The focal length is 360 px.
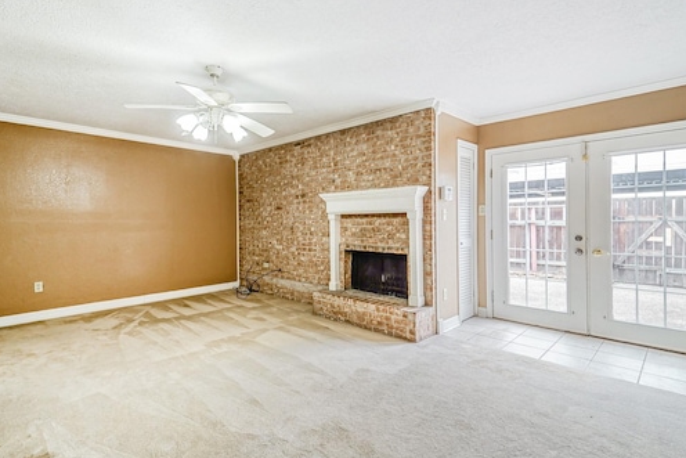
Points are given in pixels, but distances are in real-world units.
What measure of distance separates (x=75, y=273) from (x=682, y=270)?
7.02 m

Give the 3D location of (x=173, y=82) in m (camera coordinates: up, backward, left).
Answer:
(1.40, -3.28, 1.62)

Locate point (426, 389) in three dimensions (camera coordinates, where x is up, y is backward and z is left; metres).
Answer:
(-1.24, -2.92, -0.63)

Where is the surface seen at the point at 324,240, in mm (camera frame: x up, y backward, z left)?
(-160, -5364, 312)

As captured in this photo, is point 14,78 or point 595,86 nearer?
point 14,78

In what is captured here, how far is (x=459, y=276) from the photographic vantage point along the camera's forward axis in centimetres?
478

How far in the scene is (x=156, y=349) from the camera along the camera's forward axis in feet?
11.5

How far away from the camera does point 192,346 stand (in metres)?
3.62

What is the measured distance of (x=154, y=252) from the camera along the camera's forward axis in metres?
5.51

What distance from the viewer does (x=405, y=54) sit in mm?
2998

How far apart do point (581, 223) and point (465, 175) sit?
1.35 m

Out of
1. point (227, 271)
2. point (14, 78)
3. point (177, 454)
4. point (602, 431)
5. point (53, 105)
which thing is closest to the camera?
point (177, 454)

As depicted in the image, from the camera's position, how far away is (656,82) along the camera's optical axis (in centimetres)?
389

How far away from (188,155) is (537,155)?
513 cm

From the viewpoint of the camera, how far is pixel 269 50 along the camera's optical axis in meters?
2.77

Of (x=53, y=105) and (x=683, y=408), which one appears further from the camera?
(x=53, y=105)

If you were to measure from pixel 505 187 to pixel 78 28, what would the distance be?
475cm

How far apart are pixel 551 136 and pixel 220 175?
504 centimetres

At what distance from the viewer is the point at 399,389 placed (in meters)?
2.90

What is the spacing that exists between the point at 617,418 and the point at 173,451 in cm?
284

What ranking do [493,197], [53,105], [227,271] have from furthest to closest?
[227,271] > [493,197] > [53,105]

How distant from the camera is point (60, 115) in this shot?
4.20 m
